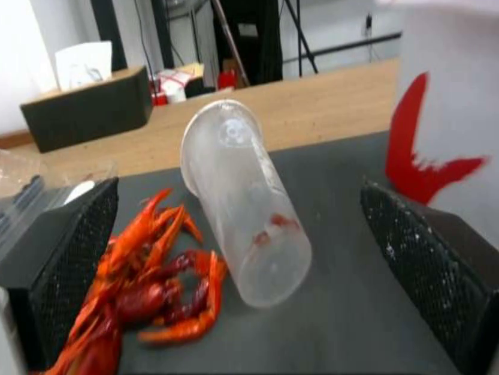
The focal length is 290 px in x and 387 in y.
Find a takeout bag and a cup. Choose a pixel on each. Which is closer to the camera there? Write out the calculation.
Takeout bag: pixel (443, 157), depth ≈ 18.8 cm
Cup: pixel (227, 168), depth ≈ 24.3 cm
Compare the depths: 18.8 < 24.3
Answer: takeout bag
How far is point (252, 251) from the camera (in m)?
0.198
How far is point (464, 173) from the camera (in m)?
0.168
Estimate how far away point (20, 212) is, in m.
0.391
